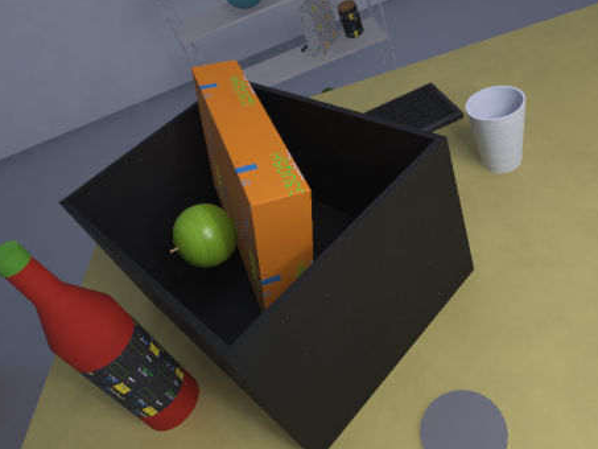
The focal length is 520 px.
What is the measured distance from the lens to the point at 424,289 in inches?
23.21

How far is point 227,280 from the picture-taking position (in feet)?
2.641

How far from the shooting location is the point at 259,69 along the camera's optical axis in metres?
2.220

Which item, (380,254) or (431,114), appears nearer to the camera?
(380,254)

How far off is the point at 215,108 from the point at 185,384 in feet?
1.112

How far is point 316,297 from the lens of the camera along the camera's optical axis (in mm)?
467

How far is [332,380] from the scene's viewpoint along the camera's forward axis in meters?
0.529

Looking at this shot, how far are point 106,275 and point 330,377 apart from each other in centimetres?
54.7

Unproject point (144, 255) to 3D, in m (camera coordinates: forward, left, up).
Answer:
(0.797, 0.229, -0.046)

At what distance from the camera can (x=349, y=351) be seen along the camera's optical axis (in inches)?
20.92

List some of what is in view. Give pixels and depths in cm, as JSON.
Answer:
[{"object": "cup", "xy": [499, 132], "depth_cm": 69.1}, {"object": "bottle", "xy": [102, 341], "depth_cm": 55.0}, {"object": "box", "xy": [256, 180], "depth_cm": 48.4}, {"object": "coaster", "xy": [464, 433], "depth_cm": 52.2}]

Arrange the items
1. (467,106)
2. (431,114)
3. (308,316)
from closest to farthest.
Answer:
1. (308,316)
2. (467,106)
3. (431,114)

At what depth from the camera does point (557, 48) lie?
92.0 centimetres

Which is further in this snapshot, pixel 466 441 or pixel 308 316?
pixel 466 441

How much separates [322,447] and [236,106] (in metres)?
0.381

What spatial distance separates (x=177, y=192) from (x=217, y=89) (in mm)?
236

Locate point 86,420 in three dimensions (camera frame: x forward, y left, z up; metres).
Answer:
(0.723, 0.280, -0.260)

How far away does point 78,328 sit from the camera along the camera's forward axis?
21.14 inches
